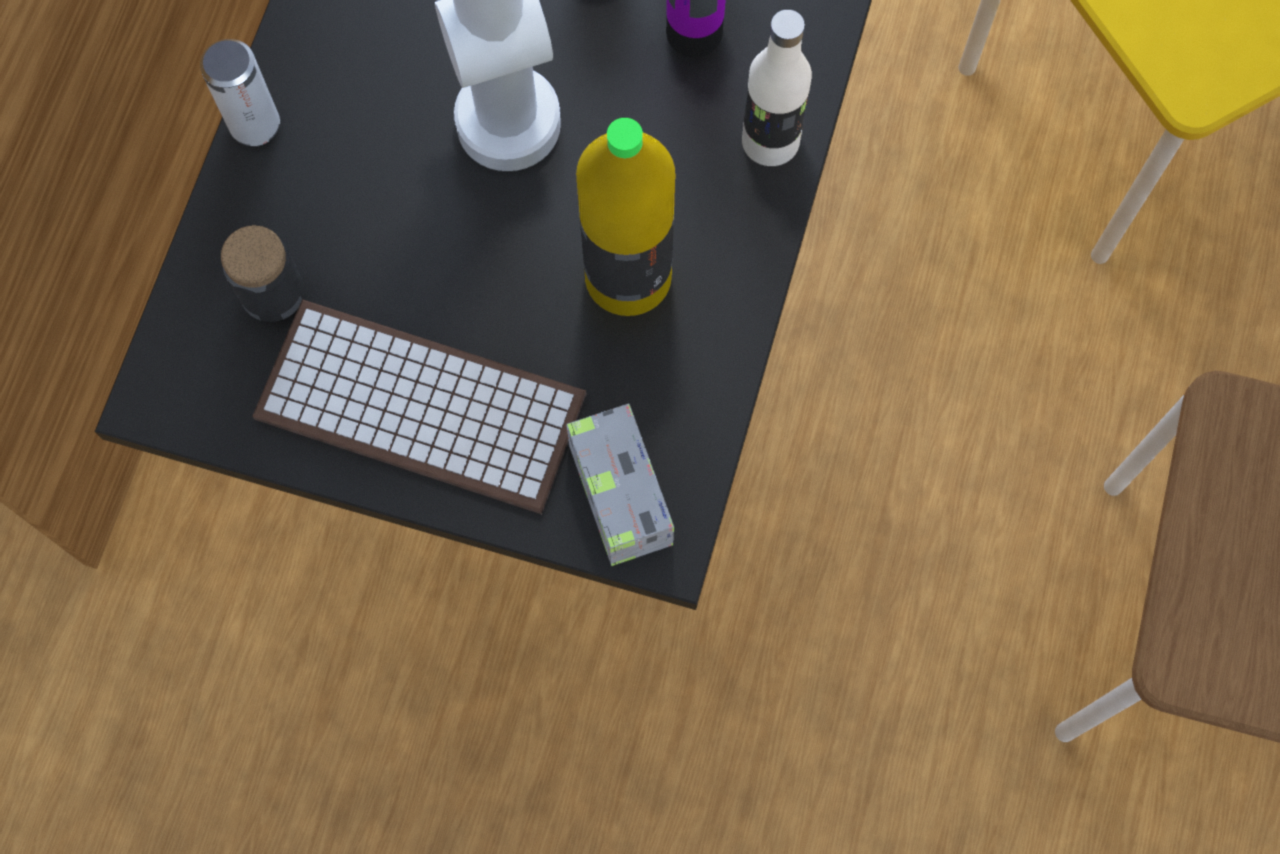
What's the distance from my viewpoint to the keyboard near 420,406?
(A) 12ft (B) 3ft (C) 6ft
(C) 6ft

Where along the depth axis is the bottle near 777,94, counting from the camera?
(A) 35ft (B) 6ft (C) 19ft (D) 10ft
(B) 6ft

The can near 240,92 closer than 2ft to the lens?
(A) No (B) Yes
(A) No

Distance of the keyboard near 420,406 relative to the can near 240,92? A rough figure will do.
1ft

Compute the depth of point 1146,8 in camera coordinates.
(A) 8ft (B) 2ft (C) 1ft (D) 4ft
(A) 8ft

